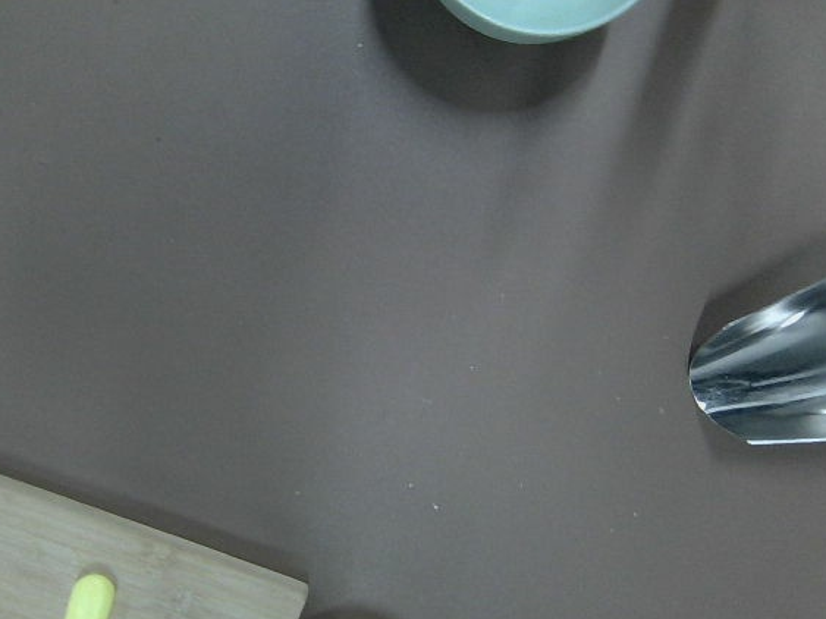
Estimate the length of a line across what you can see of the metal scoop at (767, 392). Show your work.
True size ≈ 8.0 cm
Edge pixels: (767, 307), (767, 443)
Size in the image = 443 - 307 = 136 px
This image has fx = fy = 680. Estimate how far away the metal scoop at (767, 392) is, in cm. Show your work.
Depth = focal length · true size / size in the image = 680 · 8.0 / 136 = 40.0 cm
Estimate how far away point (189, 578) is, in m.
0.39
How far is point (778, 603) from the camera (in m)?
0.43
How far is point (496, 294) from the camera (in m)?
0.41
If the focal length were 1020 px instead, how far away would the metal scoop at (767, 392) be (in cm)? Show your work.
Depth = focal length · true size / size in the image = 1020 · 8.0 / 136 = 60.0 cm
